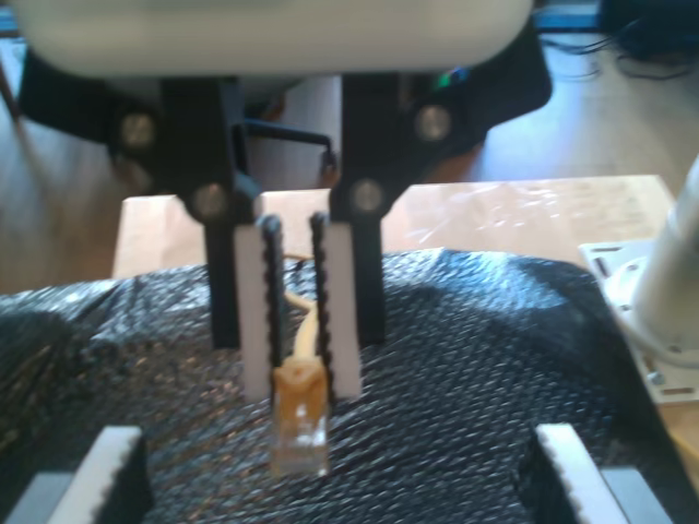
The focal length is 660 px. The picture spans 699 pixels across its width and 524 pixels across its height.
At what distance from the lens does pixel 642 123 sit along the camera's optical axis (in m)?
2.243

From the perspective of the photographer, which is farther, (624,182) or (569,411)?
(624,182)

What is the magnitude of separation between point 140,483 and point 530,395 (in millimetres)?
393

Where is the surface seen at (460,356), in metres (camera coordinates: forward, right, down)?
(0.494, 0.081, 0.066)

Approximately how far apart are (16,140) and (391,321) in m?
1.785

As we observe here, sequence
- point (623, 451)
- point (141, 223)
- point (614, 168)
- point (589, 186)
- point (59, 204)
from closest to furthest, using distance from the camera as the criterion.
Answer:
point (623, 451) → point (141, 223) → point (589, 186) → point (59, 204) → point (614, 168)

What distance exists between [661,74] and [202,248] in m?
2.288

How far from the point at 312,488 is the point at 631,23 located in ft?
8.887

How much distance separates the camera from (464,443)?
45.2cm

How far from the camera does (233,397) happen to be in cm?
47.0

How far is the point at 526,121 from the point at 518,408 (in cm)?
190.4

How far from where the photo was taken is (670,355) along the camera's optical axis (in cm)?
58.5

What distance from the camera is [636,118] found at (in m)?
2.260

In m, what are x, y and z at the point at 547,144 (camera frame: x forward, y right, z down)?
(2.148, 0.632, -0.392)

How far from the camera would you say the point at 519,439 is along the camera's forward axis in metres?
0.455

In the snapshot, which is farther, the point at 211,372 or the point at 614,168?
the point at 614,168

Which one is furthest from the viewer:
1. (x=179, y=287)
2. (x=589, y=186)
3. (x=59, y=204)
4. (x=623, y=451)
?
(x=59, y=204)

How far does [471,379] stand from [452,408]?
2.8cm

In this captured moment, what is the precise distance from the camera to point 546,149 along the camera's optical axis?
213.2cm

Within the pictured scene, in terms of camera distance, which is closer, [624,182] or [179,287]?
[179,287]

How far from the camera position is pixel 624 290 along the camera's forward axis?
25.05 inches

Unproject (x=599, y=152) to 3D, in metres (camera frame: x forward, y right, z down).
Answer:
(2.132, 0.789, -0.364)

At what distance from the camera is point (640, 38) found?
265.7cm
